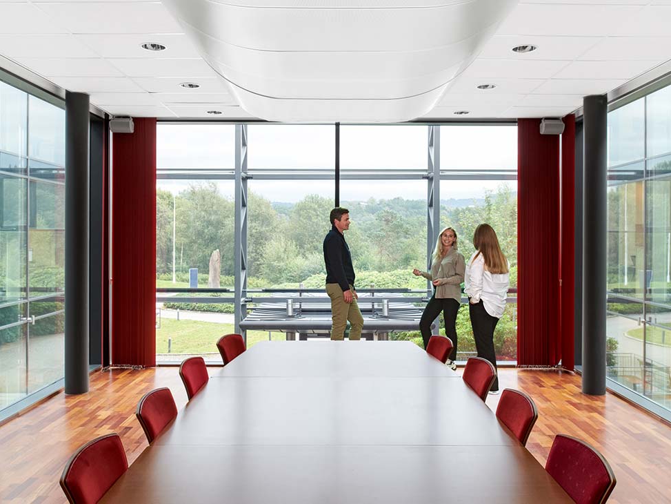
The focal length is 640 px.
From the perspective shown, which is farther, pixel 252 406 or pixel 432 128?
pixel 432 128

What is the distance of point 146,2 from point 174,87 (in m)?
2.20

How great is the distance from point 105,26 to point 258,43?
213 cm

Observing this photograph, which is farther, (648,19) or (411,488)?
(648,19)

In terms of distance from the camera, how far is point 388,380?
348cm

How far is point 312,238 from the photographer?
836cm

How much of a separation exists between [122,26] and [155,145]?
3391 mm

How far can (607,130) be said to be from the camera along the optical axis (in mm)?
6719

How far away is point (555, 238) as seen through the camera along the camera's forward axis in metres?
7.67

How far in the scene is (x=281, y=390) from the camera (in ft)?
10.5

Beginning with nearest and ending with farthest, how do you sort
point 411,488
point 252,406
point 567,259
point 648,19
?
point 411,488, point 252,406, point 648,19, point 567,259

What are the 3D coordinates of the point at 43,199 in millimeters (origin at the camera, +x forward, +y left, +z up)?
(6340, 2911, 526)

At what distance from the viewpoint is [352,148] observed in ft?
27.3

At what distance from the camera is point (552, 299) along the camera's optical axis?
7663mm

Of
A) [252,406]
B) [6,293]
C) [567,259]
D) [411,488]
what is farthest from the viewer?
[567,259]

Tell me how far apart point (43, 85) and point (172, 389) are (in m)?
3.18

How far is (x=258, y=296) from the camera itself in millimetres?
8216

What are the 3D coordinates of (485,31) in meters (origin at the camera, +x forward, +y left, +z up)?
(2.60, -0.61, 0.90)

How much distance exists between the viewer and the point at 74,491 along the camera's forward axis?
1.79 m

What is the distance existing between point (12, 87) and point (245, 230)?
3.33 m

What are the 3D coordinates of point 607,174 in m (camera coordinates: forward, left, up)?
(6.50, -2.77, 0.79)

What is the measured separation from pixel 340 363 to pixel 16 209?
3571mm

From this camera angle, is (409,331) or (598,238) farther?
(409,331)
